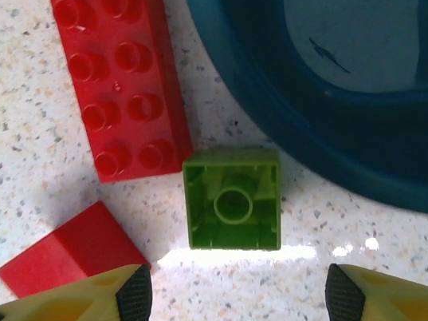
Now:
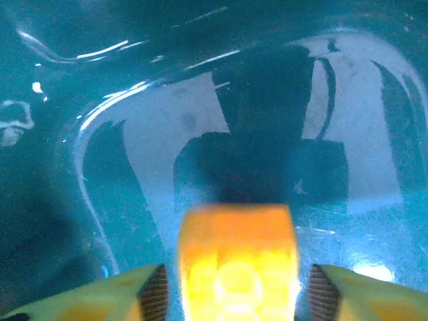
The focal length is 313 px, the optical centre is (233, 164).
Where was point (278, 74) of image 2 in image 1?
out of view
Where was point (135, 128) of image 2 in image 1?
out of view
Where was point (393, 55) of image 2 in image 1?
out of view
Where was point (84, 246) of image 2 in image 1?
out of view
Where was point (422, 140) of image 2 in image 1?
out of view
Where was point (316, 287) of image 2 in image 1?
on the gripper
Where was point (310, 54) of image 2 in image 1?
out of view
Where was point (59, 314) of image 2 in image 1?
on the gripper
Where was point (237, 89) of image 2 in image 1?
out of view
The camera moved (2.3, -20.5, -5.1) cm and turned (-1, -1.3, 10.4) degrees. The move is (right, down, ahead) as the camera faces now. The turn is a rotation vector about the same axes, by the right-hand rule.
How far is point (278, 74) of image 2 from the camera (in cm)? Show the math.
Same point in image 1: out of view, so can't triangulate
Depth ~ 9.8 cm
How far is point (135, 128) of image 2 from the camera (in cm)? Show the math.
Same point in image 1: out of view, so can't triangulate
Depth ~ 10.9 cm
